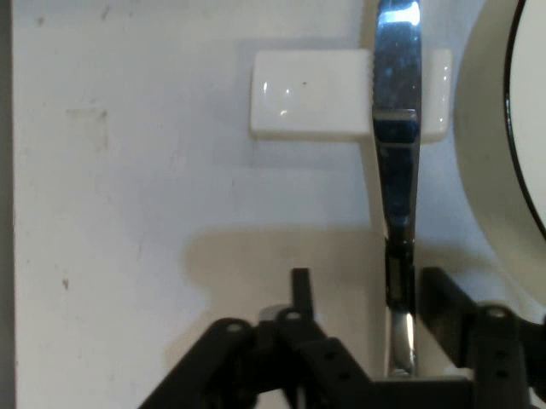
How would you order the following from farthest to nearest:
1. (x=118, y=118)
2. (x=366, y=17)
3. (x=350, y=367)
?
(x=118, y=118) → (x=366, y=17) → (x=350, y=367)

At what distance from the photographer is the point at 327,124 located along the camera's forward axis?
0.633 ft

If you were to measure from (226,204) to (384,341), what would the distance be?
8.5cm

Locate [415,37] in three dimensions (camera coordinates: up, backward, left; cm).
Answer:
(5.9, -18.2, -5.0)

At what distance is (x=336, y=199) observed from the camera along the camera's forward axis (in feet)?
0.681

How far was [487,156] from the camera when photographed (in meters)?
0.195

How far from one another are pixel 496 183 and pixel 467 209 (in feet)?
0.046

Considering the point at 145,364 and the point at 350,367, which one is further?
the point at 145,364

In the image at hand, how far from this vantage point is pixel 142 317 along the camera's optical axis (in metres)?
0.227

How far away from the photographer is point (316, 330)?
128 millimetres

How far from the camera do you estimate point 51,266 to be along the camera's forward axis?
235 mm

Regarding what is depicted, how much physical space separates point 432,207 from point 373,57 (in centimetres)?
6.2

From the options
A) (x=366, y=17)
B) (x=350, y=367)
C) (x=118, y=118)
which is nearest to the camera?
(x=350, y=367)

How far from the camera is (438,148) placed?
0.199m

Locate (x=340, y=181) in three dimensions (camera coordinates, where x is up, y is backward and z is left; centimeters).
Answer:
(0.9, -20.7, -2.7)

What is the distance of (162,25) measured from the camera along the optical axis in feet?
0.716

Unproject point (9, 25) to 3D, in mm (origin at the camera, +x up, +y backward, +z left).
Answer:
(80, -233, 118)

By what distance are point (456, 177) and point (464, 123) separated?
0.020 metres

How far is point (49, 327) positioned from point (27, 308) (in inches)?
0.54

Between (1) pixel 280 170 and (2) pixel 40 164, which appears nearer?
(1) pixel 280 170

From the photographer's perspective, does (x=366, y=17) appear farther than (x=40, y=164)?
No

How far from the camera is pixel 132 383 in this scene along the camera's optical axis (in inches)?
9.03

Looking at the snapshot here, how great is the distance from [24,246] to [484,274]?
0.197m
